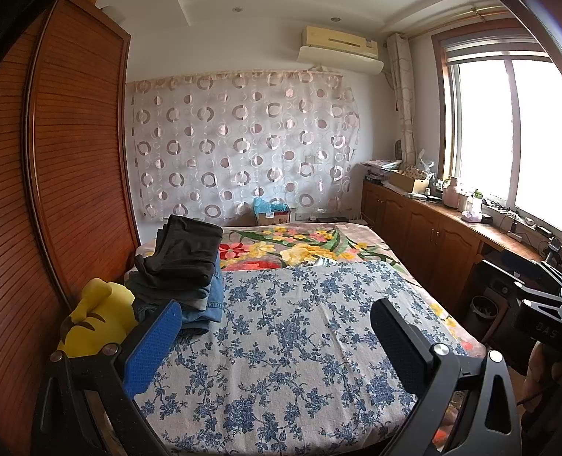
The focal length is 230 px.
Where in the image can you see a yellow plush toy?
[93,323]

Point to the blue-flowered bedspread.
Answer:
(281, 341)

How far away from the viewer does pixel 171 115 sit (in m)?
1.700

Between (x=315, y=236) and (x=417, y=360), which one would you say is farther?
(x=315, y=236)

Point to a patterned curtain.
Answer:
(241,150)

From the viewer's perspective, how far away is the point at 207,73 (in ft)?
5.336

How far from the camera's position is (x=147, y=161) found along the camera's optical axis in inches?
70.77

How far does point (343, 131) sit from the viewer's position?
2001 millimetres

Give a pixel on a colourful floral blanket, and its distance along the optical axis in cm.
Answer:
[299, 245], 130.9 cm

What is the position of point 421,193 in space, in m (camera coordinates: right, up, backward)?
(1.147, 0.299, -1.606)

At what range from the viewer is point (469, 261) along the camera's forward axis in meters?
1.024

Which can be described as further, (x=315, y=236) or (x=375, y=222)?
(x=375, y=222)

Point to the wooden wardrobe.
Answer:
(60, 175)

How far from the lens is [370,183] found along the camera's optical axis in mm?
2106

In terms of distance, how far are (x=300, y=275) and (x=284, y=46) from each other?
6.942 ft

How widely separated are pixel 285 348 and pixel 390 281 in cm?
34.3

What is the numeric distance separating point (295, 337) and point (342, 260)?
814 mm

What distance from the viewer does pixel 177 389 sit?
259 mm

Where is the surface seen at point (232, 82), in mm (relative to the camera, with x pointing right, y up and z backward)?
(-417, 1294, -1697)

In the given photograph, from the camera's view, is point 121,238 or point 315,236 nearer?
point 121,238

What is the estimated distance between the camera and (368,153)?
2126 millimetres

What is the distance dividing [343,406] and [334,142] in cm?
212.4
